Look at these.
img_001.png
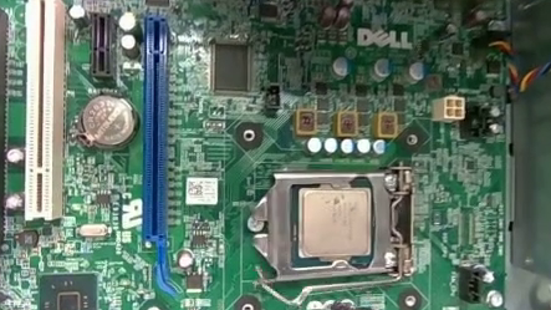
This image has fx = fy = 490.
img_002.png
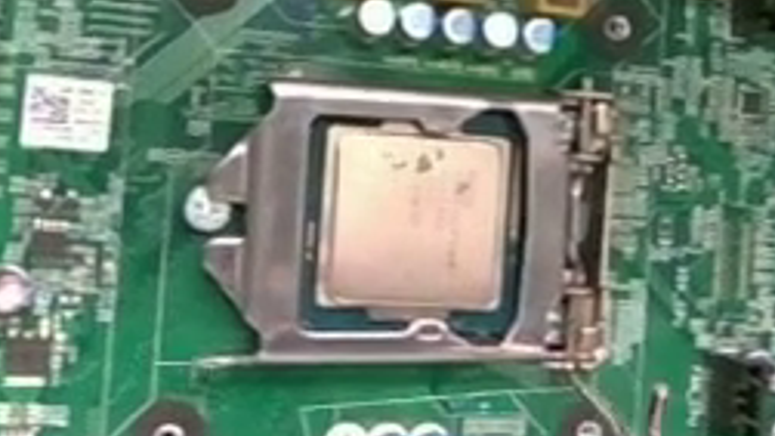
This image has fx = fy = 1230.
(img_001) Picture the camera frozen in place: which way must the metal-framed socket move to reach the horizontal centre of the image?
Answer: left
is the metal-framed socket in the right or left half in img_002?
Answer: left
